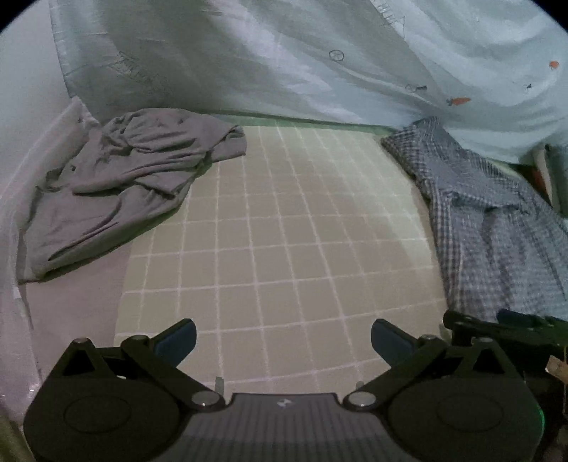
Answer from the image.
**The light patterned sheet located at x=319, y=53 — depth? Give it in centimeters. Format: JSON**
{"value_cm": 39.3}

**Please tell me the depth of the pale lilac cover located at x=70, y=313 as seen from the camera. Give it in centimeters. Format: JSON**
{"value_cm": 20.2}

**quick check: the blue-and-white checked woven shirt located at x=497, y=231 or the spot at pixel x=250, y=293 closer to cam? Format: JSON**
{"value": "spot at pixel x=250, y=293"}

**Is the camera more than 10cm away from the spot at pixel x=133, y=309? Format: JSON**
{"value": true}

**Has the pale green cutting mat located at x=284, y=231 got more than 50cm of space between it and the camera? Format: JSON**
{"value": false}

